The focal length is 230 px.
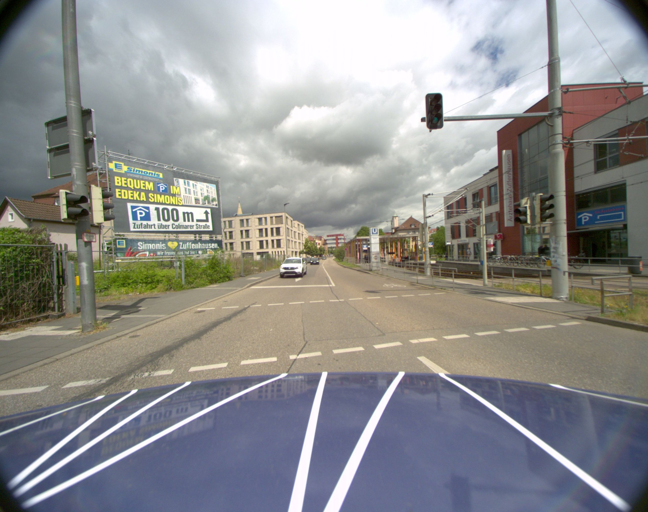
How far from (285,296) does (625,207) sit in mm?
26524

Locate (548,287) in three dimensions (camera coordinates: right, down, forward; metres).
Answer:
(8.01, 1.04, 8.18)

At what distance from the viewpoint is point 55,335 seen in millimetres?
5254

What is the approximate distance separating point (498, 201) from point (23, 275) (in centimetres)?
4011

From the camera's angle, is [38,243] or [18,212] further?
[18,212]

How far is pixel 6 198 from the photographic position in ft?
56.1

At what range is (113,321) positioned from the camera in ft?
20.5

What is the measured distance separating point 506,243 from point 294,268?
88.9 feet

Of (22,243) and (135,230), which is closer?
(22,243)

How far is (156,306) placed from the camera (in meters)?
8.13

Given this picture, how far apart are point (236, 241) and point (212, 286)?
193 ft

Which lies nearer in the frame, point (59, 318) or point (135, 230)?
point (59, 318)

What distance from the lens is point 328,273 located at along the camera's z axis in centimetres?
2120

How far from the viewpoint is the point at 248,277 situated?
57.6ft

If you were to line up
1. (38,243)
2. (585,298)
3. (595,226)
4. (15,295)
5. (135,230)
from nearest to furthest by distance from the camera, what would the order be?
(15,295), (38,243), (585,298), (135,230), (595,226)

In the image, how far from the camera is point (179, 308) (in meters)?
7.70

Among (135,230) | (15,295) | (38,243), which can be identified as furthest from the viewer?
(135,230)

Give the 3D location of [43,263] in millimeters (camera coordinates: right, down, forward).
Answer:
(-7372, 117, 5948)

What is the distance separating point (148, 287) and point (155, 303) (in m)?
2.55

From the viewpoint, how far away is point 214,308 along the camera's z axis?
787cm

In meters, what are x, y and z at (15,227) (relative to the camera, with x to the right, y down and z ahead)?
(-23.68, -2.39, 17.40)

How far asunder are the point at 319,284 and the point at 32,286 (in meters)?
10.5

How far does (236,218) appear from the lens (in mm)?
67756
